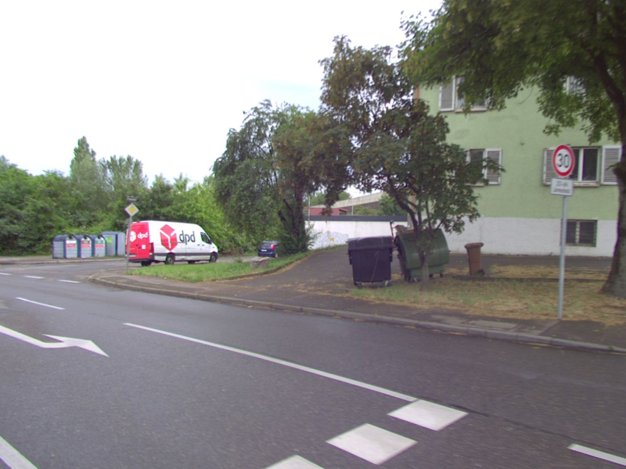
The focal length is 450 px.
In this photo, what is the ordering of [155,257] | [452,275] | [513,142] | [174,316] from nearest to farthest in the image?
[174,316] < [452,275] < [513,142] < [155,257]

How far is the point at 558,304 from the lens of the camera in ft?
30.5

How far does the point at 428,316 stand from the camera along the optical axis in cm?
911

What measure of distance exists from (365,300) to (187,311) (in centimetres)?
433

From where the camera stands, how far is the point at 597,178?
1941cm

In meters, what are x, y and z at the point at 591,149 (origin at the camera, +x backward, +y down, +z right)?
(-16.05, -2.99, 9.99)

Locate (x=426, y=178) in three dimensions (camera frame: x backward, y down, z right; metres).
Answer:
(-10.93, -1.32, 2.77)

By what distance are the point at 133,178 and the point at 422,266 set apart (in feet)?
137

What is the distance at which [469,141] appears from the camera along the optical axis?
1756cm

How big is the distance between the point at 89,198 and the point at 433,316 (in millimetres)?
40915

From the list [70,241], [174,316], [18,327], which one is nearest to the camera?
[18,327]

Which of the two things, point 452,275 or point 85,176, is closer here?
point 452,275

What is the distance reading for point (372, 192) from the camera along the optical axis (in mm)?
14395

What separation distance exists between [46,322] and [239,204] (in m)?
10.6

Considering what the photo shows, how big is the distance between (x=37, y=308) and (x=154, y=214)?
3082cm

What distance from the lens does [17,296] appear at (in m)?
13.6

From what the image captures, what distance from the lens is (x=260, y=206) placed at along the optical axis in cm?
1878

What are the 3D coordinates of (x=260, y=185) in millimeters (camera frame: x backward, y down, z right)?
(-19186, -2007, -2201)

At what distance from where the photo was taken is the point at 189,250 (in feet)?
93.2

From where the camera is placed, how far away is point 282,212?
70.0 ft

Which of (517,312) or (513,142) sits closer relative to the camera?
(517,312)

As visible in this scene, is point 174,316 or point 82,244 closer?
point 174,316

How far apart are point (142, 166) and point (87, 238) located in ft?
47.8
